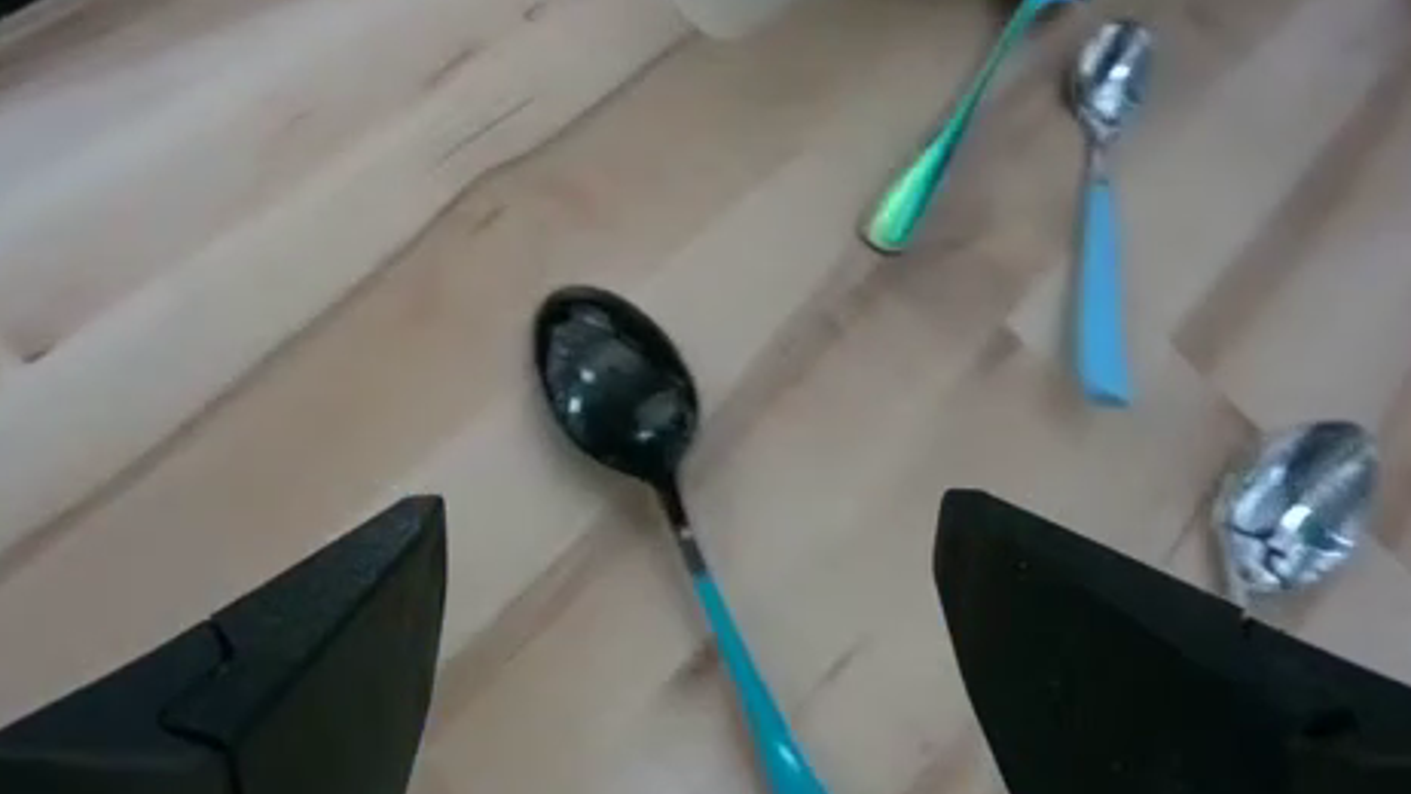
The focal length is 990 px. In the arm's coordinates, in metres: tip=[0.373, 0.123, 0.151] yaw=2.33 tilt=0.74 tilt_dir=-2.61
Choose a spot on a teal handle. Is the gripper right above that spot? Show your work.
Teal handle: at (762, 713)
Where the gripper would land: (519, 653)
Gap right in the picture ~ 0.063 m
Gap up in the picture ~ -0.015 m
Picture right, in the arm's axes = (cos(yaw), sin(yaw)) = (cos(2.33), sin(2.33)) = (-0.688, 0.725)
Picture up, in the arm's axes = (-sin(yaw), cos(yaw)) = (-0.725, -0.688)
Move = gap right * picture right + gap up * picture up = 0.063 * (-0.688, 0.725) + (-0.015) * (-0.725, -0.688) = (-0.032, 0.056) m
Goal = tip + move = (0.373, 0.123) + (-0.032, 0.056) = (0.341, 0.179) m
Distance to move = sqrt((-0.032)**2 + 0.056**2) = 0.064 m
Lined up (within 0.02 m)? 0.064 >= 0.02, so no
